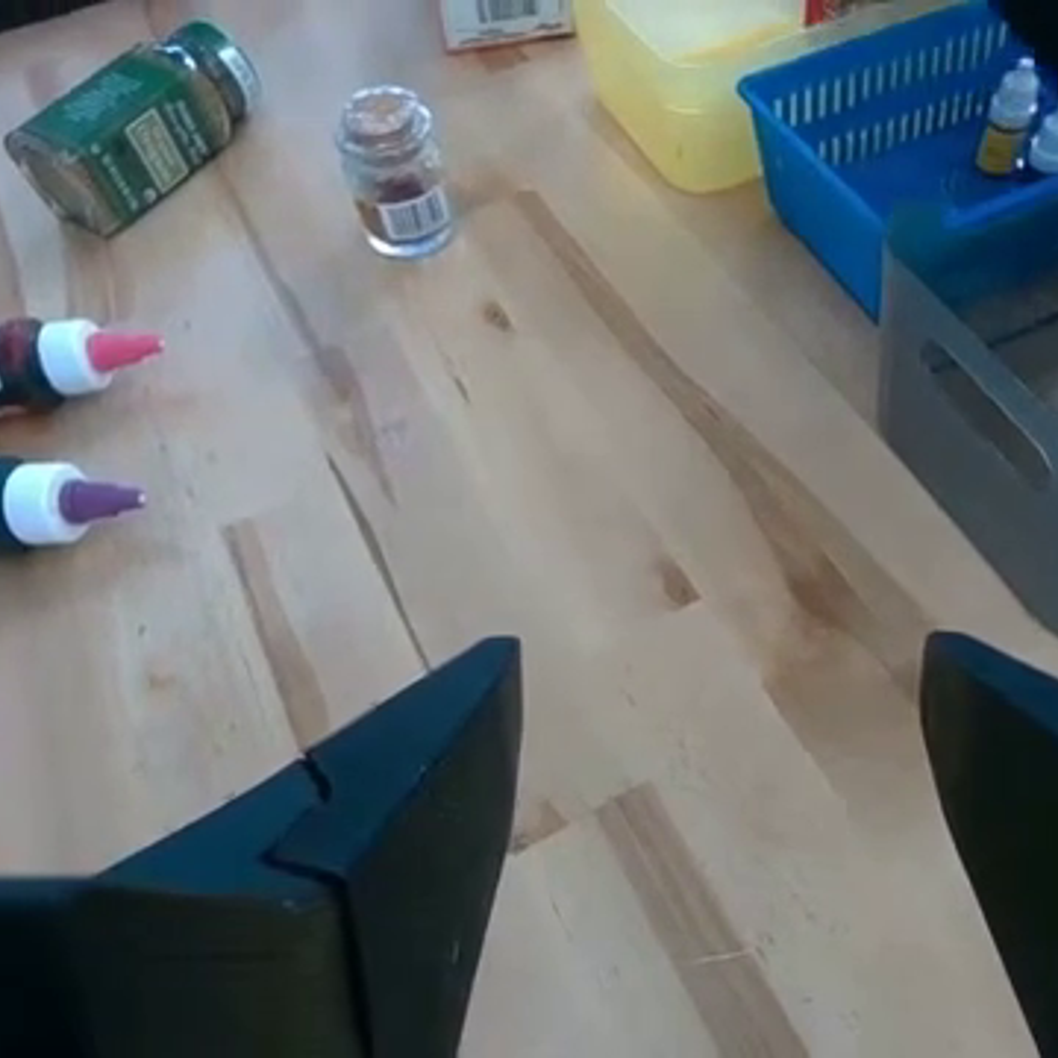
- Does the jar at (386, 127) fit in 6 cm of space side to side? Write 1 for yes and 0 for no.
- 1
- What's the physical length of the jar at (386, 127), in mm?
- My estimate is 66 mm.
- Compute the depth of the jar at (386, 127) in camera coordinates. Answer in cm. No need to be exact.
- 37 cm, roughly.
